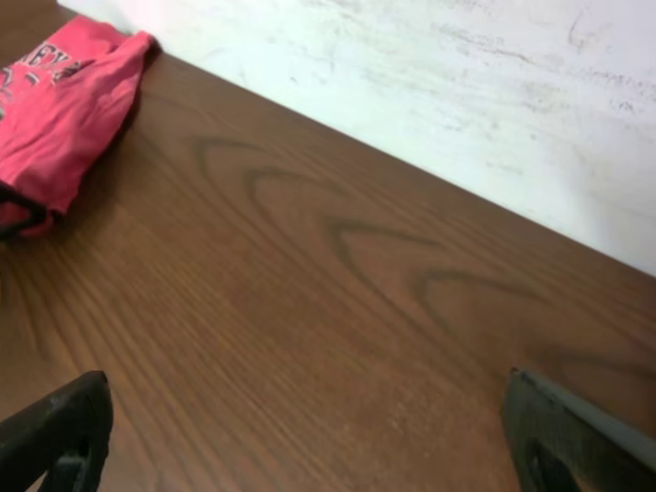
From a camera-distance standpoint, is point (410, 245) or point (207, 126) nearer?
point (410, 245)

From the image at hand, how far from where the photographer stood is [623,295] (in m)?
0.341

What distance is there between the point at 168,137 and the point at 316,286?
0.273m

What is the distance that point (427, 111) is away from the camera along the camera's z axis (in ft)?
1.250

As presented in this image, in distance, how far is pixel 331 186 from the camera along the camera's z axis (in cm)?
43.6

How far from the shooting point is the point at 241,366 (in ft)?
1.113

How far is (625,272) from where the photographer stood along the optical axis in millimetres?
352

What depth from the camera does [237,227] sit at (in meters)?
0.418

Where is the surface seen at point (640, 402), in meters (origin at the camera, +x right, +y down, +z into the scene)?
(0.203, 0.102, 0.299)

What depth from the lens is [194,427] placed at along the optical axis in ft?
1.038

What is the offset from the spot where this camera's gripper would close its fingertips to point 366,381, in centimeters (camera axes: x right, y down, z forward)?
(3.3, 6.4, 22.8)

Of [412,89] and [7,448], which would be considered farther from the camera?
[412,89]

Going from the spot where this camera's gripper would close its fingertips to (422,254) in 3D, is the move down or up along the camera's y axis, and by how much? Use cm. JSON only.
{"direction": "up", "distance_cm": 2.7}

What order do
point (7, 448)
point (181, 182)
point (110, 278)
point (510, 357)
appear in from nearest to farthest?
1. point (7, 448)
2. point (510, 357)
3. point (110, 278)
4. point (181, 182)

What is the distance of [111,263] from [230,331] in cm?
14.7

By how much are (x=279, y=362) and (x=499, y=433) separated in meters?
0.159

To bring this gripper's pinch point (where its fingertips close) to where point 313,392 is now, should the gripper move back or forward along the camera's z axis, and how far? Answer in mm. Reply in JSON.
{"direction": "forward", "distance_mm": 228}

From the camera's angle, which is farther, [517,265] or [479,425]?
[517,265]

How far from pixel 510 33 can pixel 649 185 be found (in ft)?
0.444

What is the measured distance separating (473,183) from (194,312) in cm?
27.0

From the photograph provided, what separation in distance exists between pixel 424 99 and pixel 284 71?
0.562 feet

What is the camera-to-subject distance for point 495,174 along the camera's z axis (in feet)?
1.248

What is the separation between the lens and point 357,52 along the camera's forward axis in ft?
1.264

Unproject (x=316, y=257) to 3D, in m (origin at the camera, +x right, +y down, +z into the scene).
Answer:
(-0.011, 0.010, 0.390)

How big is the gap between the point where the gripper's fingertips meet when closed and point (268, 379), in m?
0.249

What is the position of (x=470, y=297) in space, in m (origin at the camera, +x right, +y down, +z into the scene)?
(0.111, 0.040, 0.354)

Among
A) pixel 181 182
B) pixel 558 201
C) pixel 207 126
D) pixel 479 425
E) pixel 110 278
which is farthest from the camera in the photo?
pixel 207 126
